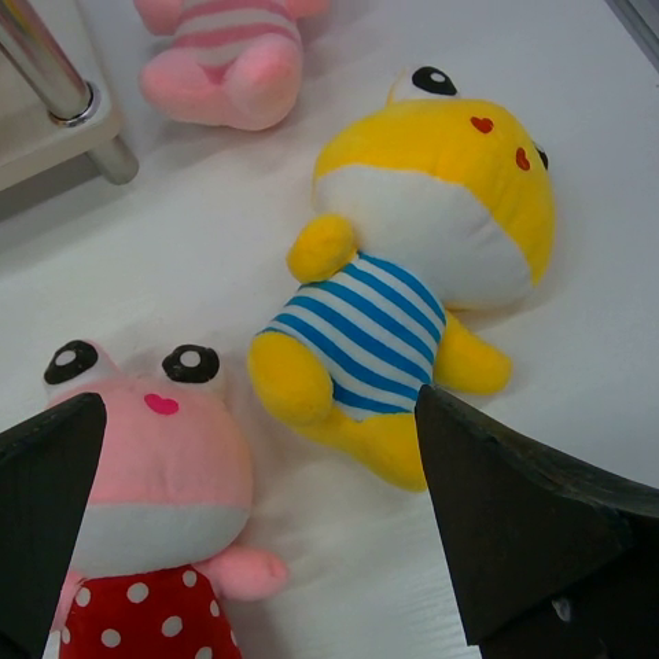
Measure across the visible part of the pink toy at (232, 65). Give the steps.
Real size: about 8.5 cm
Opposite edges: (147, 65), (301, 65)
Size in the image = 301 - 147 = 154 px
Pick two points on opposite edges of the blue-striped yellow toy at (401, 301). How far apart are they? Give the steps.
Real size: about 16.9 cm
Opposite edges: (347, 452), (474, 99)
Size in the image = sqrt((474 - 347)^2 + (452 - 99)^2) = 375 px
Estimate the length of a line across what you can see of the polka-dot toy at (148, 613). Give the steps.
Real size: about 6.2 cm
Opposite edges: (70, 613), (221, 613)
Size in the image = 221 - 70 = 151 px
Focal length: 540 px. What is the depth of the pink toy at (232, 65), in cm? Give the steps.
Depth = focal length * real size / size in the image = 540 * 8.5 / 154 = 29.8 cm
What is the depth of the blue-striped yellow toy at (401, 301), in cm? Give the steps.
Depth = focal length * real size / size in the image = 540 * 16.9 / 375 = 24.3 cm
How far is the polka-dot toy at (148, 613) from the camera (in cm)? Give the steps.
Depth = focal length * real size / size in the image = 540 * 6.2 / 151 = 22.2 cm
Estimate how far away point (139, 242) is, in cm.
34.0
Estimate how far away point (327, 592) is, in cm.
26.9
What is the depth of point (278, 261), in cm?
32.2
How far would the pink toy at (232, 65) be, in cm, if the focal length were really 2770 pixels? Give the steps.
Depth = focal length * real size / size in the image = 2770 * 8.5 / 154 = 152.9 cm
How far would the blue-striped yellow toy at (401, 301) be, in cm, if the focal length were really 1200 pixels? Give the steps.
Depth = focal length * real size / size in the image = 1200 * 16.9 / 375 = 54.1 cm
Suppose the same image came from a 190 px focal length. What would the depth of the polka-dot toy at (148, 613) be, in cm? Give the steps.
Depth = focal length * real size / size in the image = 190 * 6.2 / 151 = 7.8 cm
